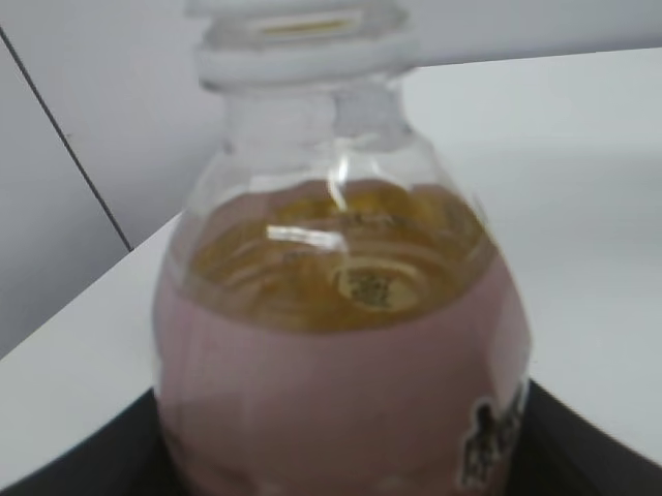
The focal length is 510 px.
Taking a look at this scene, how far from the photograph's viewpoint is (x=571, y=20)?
0.545 m

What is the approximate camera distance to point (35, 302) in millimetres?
469

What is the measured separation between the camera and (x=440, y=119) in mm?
503

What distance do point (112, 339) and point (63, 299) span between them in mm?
167

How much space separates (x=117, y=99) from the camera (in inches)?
19.45

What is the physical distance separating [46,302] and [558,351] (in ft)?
1.437

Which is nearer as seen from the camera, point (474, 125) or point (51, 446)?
point (51, 446)

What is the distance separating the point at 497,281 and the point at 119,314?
0.269 m

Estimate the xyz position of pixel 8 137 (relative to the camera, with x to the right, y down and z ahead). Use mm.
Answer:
(-272, -79, 434)

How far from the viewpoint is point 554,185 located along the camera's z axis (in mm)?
361

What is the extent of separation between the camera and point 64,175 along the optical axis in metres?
0.475

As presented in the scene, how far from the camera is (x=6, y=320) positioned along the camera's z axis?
17.78 inches

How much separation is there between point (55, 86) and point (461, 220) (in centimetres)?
37.1

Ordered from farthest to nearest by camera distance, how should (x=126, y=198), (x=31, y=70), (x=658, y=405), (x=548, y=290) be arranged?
(x=126, y=198), (x=31, y=70), (x=548, y=290), (x=658, y=405)

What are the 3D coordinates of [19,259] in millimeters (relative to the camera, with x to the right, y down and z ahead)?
(-275, 25, 453)

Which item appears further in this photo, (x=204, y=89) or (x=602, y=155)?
(x=204, y=89)

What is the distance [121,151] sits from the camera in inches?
20.02
